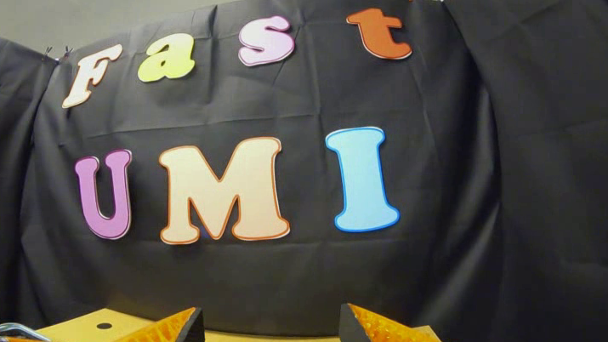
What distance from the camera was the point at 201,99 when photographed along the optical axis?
82.6 centimetres

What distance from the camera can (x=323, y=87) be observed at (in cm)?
81.0

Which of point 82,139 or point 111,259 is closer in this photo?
point 111,259

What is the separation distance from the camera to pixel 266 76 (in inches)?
32.95

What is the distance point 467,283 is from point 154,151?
1.054 meters

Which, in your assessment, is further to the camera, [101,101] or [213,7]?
[213,7]

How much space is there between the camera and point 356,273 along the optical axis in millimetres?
664

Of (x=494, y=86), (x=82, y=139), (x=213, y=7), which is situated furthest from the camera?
(x=213, y=7)

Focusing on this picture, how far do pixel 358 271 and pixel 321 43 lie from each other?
81.0 centimetres

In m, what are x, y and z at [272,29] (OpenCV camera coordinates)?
(-0.100, -0.595, 0.885)

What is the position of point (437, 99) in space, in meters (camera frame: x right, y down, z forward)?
(0.403, -0.248, 0.731)

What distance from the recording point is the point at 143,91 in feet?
2.740

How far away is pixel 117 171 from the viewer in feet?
2.380

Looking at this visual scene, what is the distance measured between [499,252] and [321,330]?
1.899ft

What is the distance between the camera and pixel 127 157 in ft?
2.405

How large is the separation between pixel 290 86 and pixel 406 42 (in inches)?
17.72

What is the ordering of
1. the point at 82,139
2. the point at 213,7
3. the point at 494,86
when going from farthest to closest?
the point at 213,7 → the point at 82,139 → the point at 494,86

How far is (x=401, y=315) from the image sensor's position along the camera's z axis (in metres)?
0.655

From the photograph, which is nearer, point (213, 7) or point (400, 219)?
point (400, 219)

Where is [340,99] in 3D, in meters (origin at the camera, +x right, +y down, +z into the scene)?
(0.112, -0.244, 0.792)

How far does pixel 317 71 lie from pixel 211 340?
984mm

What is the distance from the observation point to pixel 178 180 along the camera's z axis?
73.9 centimetres

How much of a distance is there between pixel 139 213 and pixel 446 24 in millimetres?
1312
